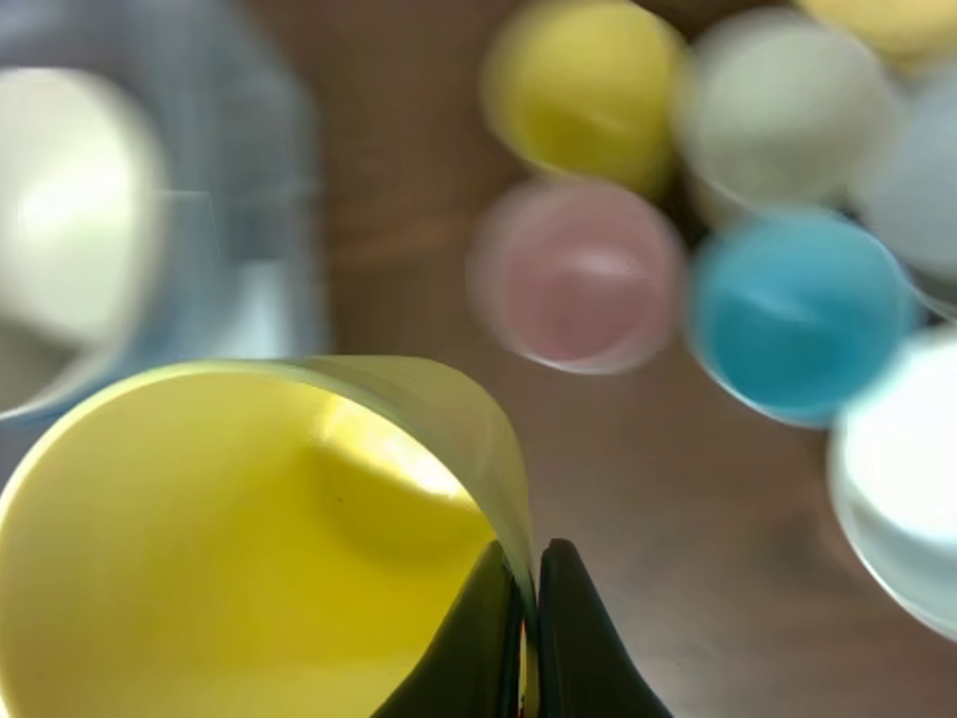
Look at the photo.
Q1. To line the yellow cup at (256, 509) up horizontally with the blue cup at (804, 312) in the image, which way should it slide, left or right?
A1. Right

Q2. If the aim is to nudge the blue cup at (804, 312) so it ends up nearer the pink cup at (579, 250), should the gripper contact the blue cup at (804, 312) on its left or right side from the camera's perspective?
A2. Right

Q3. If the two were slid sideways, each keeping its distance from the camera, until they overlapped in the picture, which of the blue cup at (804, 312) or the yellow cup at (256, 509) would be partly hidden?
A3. The blue cup

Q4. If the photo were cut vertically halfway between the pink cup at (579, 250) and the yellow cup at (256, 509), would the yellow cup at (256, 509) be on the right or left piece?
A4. Left

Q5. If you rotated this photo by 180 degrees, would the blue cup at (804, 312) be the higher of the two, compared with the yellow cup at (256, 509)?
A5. No

